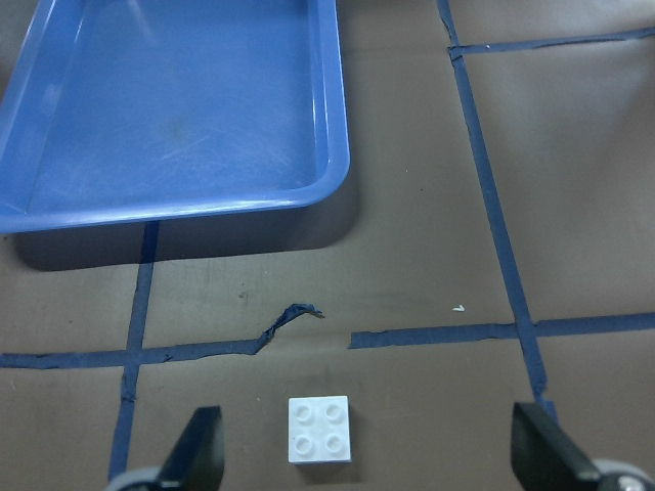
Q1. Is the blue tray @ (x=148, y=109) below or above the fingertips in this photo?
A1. Above.

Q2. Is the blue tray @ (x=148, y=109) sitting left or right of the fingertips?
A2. Left.

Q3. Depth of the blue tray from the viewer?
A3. Roughly 13.8in.

